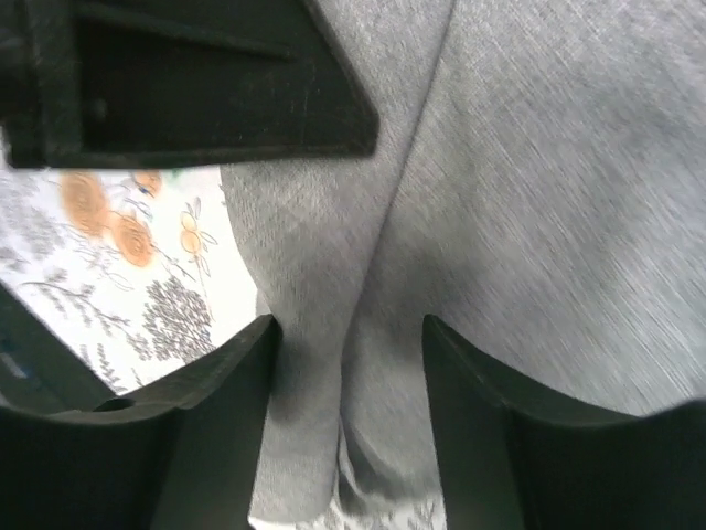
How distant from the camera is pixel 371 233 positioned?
143 mm

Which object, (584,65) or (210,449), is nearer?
(210,449)

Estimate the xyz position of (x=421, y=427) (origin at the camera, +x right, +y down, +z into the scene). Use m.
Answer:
(0.028, 0.065, 0.178)

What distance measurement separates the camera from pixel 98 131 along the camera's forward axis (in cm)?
7.7

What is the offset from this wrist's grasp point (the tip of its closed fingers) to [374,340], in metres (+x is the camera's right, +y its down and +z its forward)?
(0.010, 0.009, 0.026)

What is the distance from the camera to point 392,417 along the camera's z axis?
7.19 inches

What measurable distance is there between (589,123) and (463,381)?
0.275 ft

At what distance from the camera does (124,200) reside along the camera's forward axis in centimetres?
22.2

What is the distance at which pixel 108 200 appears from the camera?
0.746 feet

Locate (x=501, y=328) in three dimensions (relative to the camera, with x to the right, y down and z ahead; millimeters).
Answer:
(51, 20, 150)

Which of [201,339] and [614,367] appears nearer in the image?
[614,367]

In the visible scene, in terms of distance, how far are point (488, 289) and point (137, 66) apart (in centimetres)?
11.9

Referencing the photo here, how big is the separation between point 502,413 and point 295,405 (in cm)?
9.8

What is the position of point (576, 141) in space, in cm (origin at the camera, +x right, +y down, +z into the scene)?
(6.4, -3.7, 12.4)

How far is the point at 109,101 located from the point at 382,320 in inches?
4.72

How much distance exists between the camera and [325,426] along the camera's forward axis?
0.163m

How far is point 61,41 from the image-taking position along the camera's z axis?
6.2cm

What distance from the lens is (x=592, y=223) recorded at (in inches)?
5.05

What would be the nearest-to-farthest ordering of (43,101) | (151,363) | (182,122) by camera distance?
(43,101) → (182,122) → (151,363)

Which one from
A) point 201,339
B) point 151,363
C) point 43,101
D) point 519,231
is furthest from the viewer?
point 151,363

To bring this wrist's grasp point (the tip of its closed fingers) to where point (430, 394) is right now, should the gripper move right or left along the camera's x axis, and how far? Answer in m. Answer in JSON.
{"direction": "right", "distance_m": 0.025}

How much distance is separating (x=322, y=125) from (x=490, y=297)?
8.2 centimetres

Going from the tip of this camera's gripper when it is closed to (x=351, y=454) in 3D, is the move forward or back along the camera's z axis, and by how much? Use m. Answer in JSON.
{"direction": "forward", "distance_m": 0.050}

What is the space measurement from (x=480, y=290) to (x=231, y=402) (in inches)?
3.68

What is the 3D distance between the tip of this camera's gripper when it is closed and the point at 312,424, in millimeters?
41

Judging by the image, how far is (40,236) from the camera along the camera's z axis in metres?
0.268
